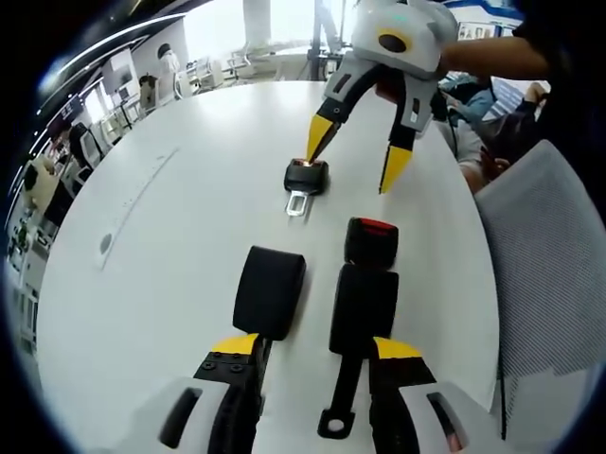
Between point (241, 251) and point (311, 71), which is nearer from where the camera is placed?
point (241, 251)

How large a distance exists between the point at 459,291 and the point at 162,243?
1.184ft

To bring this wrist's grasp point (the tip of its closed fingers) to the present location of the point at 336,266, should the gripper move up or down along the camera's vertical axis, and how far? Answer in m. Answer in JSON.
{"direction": "up", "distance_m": 0.035}

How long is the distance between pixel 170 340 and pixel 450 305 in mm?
293

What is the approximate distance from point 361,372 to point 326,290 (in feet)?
0.27

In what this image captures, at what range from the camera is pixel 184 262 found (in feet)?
0.63

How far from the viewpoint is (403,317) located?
0.17 m

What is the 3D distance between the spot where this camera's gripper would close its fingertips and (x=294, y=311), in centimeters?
5.2

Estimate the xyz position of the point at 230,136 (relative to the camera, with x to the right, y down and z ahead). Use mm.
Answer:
(-152, -197, 314)

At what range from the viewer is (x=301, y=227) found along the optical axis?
0.21 metres

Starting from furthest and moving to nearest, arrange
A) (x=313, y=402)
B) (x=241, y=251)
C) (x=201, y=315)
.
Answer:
(x=241, y=251), (x=201, y=315), (x=313, y=402)

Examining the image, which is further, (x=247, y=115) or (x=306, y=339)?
(x=247, y=115)

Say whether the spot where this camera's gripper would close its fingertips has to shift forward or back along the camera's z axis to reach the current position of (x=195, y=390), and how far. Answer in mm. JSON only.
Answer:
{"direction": "back", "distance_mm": 68}

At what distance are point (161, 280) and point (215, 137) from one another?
0.28 metres

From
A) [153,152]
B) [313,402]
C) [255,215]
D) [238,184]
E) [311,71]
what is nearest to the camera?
[313,402]

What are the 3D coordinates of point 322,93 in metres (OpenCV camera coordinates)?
(0.027, -0.396, 0.425)

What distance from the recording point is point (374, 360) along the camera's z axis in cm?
7.8

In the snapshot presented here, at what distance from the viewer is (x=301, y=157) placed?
10.71 inches

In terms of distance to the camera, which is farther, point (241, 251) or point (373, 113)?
point (373, 113)

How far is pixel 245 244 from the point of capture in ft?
0.67

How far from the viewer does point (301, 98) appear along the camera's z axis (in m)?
0.40

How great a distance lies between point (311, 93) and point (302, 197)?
39.6 centimetres

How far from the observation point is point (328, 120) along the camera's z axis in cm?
16.1

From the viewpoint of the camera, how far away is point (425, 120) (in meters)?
0.14

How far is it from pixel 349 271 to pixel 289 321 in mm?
63

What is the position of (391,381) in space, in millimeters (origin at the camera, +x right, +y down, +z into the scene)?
(31, 55, 60)

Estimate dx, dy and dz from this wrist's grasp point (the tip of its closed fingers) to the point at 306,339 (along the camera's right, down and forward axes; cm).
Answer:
(-0.9, 2.5, 4.3)
